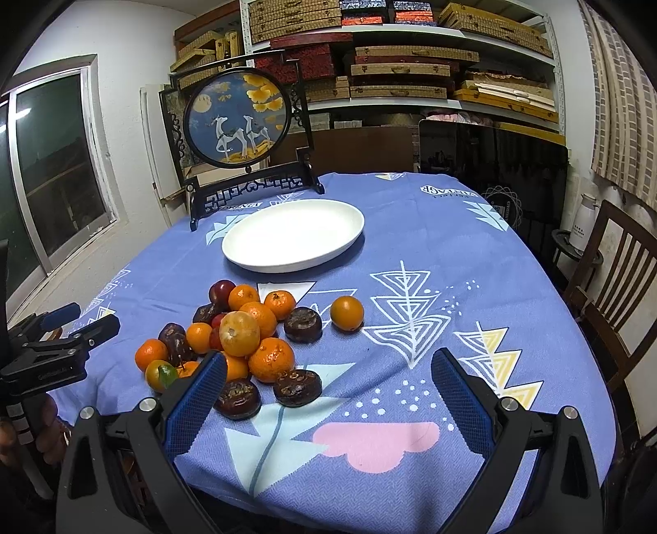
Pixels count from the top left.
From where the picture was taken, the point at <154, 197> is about 129 cm away.
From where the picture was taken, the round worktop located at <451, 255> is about 37 cm away.
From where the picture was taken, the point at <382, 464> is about 15 cm away.
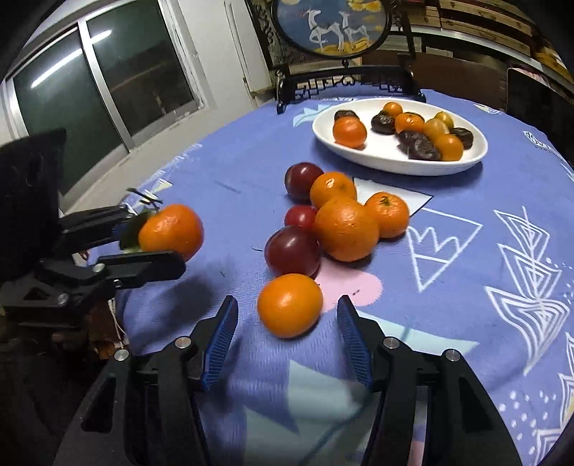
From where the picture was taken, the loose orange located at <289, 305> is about 12 cm away.
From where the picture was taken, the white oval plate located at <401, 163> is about 18 cm away.
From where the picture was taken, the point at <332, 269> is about 16 cm away.
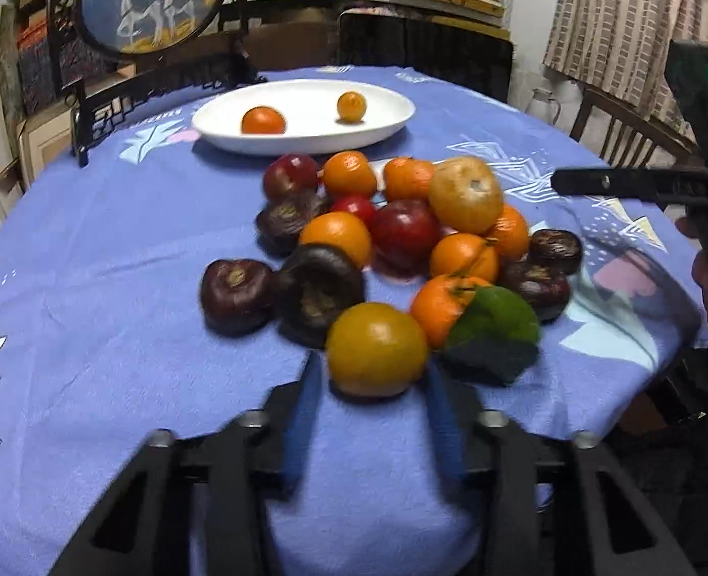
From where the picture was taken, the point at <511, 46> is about 117 cm away.
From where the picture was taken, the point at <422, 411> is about 11 cm away.
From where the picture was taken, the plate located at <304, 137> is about 23 cm away.
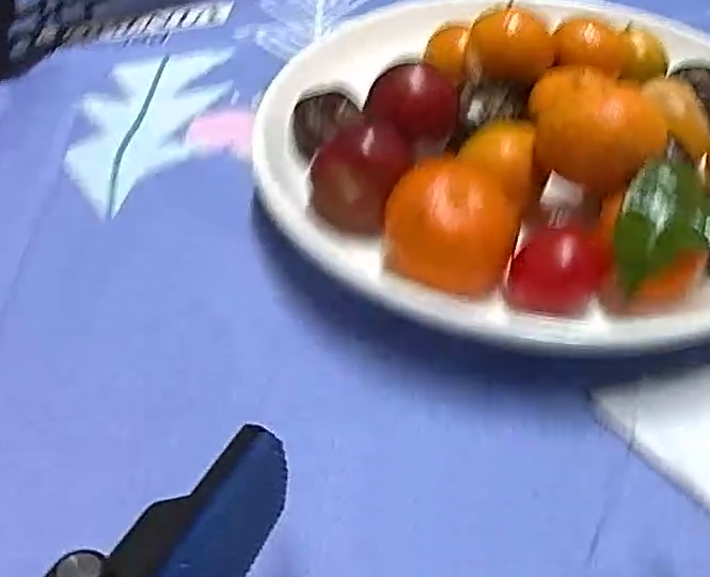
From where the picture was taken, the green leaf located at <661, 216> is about 19 cm away.
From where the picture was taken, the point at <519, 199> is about 23 cm away.
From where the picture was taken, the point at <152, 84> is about 38 cm away.
